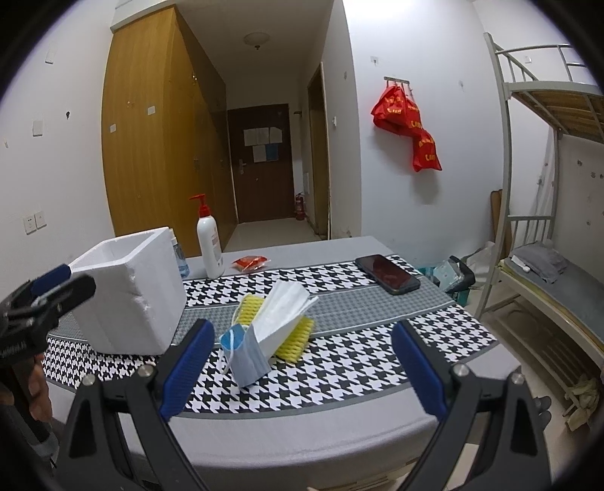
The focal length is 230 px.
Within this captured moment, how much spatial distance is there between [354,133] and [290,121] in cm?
264.5

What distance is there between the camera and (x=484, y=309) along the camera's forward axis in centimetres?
116.5

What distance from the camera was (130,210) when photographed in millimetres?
1333

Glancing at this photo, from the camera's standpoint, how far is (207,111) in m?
2.15

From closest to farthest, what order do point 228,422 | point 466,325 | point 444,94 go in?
point 228,422, point 466,325, point 444,94

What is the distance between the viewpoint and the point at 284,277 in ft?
1.69

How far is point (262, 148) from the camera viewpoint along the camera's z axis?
11.762 feet

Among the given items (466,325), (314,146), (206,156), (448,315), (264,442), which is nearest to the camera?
(264,442)

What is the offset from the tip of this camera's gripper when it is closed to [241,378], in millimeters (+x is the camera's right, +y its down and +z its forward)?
(-73, 106, 110)

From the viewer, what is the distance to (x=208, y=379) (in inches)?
10.24

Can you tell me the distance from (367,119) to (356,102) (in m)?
0.14

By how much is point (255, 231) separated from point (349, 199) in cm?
213.4

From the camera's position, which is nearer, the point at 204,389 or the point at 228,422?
the point at 228,422

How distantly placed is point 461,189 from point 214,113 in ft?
9.67

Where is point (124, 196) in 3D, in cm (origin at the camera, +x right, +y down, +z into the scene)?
(-130.4, -44.2, 128.5)

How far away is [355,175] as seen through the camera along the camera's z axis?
146.7cm

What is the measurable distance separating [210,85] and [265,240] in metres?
2.23

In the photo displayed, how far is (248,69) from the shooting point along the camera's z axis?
2.60 m

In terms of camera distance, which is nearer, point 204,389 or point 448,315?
point 204,389

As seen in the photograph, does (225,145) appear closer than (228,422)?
No

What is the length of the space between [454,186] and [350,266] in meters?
1.52

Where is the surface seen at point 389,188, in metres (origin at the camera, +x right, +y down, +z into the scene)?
(0.576, -0.458, 1.419)

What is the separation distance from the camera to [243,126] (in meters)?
3.39

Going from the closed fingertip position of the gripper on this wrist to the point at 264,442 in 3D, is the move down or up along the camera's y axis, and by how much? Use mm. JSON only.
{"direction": "down", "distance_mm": 154}

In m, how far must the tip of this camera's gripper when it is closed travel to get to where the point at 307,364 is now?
0.19

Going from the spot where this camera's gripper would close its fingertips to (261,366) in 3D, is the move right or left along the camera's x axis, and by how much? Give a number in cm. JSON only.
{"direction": "left", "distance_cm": 5.2}

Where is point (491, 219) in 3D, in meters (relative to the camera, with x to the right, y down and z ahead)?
(1.782, -0.358, 1.624)
